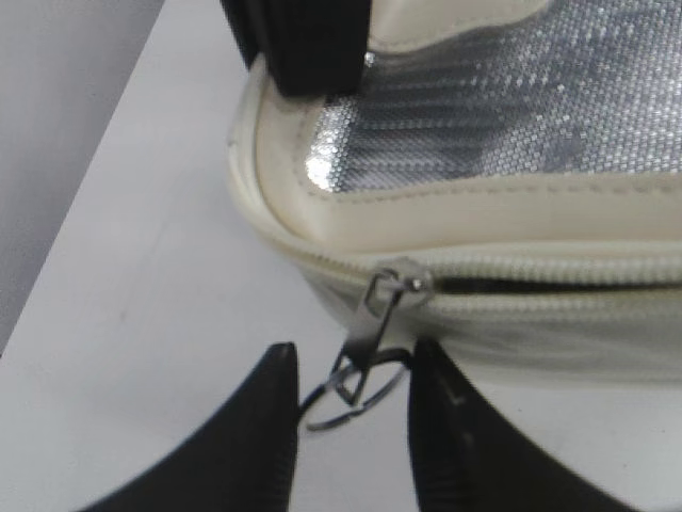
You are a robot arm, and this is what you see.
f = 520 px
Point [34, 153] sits 40.3 centimeters from the camera.
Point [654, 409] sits 19.2 centimeters from the camera.
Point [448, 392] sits 9.3 centimeters from the camera.
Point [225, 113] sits 34.8 centimeters from the camera.
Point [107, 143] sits 38.0 centimeters from the camera.
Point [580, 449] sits 19.6 centimeters from the camera.
